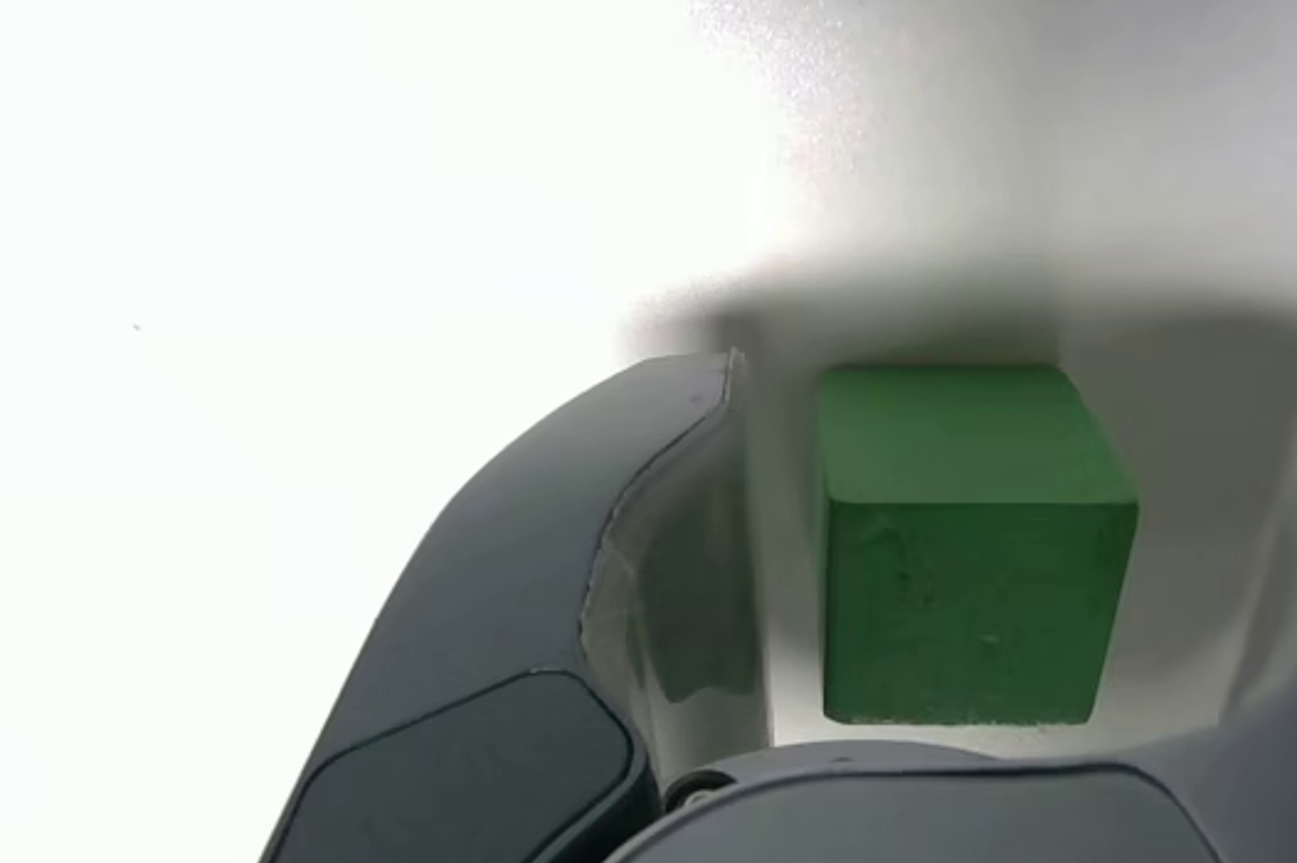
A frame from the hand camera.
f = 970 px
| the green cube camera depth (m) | 0.119 |
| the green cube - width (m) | 0.038 |
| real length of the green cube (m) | 0.053 |
